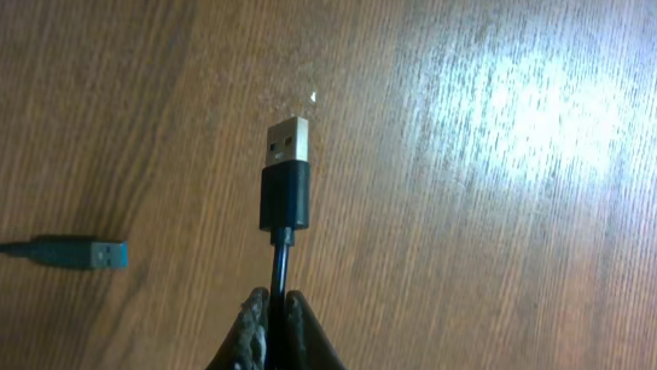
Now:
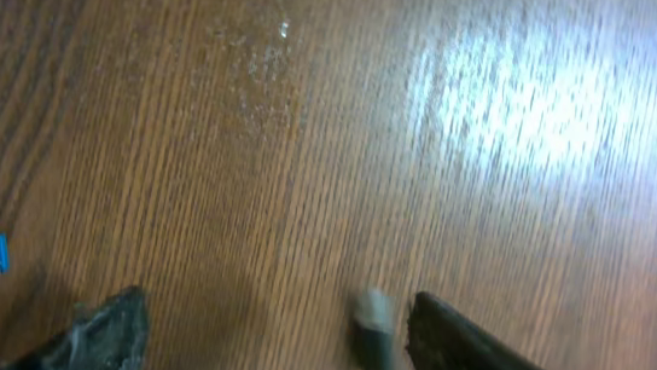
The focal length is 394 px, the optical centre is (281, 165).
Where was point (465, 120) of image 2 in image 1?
[446, 158]
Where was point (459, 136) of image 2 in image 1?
[441, 169]
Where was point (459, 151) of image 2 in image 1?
[441, 181]
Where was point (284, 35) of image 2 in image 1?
[314, 100]
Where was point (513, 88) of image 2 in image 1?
[482, 133]
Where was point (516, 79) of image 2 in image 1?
[484, 126]
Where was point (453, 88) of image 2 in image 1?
[437, 135]
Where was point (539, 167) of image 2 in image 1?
[502, 192]
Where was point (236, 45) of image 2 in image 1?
[279, 108]
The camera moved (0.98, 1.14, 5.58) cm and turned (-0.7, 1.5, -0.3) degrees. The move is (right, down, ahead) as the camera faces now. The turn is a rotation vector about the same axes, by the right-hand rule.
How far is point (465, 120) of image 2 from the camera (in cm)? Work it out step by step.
Match in image 1: (446, 158)
Lens distortion: small
Without the rotation = (446, 158) rotated by (0.7, -1.5, 0.3) degrees = (434, 154)
Shift in y = 154 - 120 = 34 px
Pixels from centre = 154 - 165 = -11 px
Depth = (focal length * move down - pixels from centre * move ahead) / shift = (394 * 1.14 - (-11) * 5.58) / 34 = (449.16 - (-61.38)) / 34 = 510.54 / 34 = 15.0 cm
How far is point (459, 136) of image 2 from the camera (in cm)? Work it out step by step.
Match in image 1: (441, 169)
Lens distortion: small
Without the rotation = (441, 169) rotated by (0.7, -1.5, 0.3) degrees = (429, 165)
Shift in x = 429 - 459 = -30 px
Pixels from centre = 429 - 281 = 148 px
Depth = (focal length * move right - pixels from centre * move ahead) / shift = (394 * 0.98 - 148 * 5.58) / (-30) = (386.12 - 825.84) / (-30) = -439.72 / (-30) = 14.7 cm
